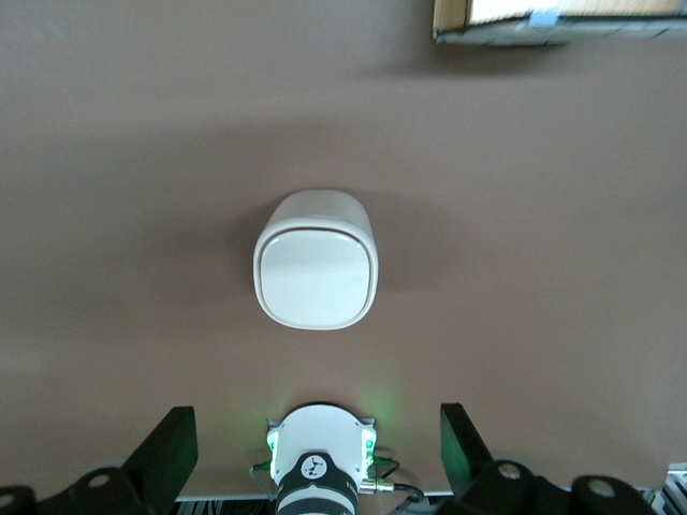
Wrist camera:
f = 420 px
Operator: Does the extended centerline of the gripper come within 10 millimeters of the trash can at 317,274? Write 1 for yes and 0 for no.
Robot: 0
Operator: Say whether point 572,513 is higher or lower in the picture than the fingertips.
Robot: Lower
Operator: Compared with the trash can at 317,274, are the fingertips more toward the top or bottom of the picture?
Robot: Bottom
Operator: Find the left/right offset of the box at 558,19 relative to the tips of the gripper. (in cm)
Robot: Right by 13.2 centimeters
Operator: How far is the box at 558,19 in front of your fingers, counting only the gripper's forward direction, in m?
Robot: 0.108 meters
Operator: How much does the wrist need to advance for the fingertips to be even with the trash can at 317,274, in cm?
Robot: 28.5 centimeters
